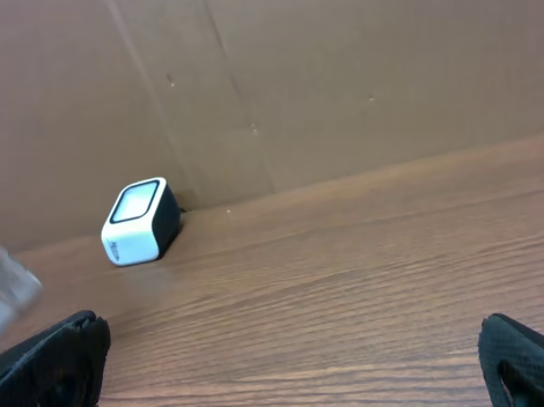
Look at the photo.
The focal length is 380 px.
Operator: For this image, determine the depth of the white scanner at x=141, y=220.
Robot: 0.552 m
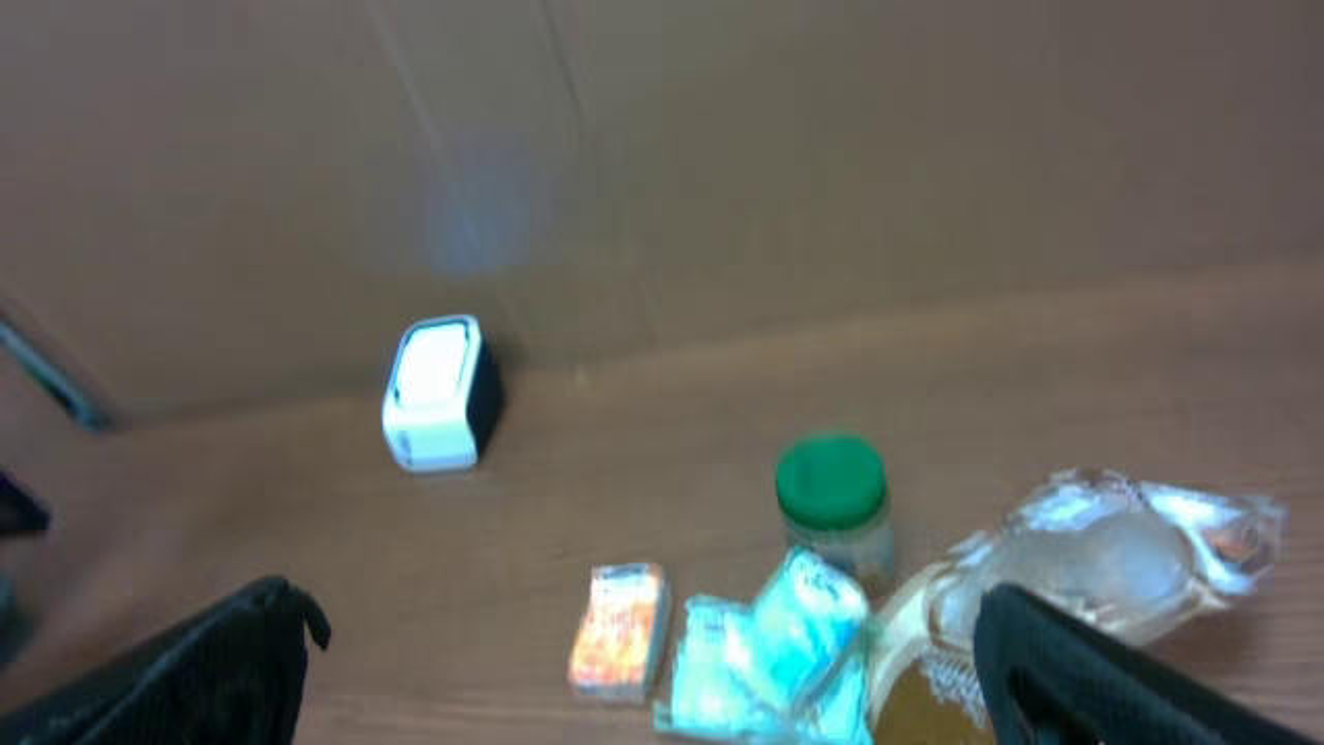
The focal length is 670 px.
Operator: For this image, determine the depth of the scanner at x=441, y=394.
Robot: 0.625 m
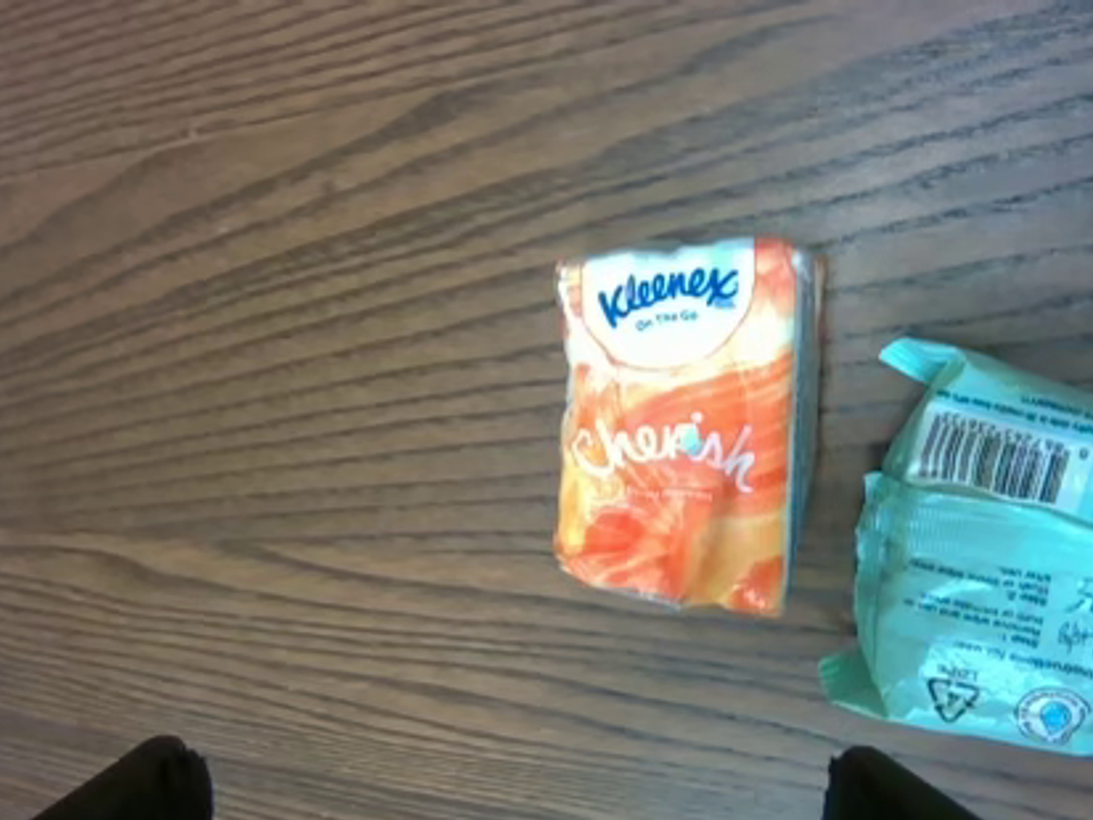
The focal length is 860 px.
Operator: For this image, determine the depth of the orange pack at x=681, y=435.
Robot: 0.176 m
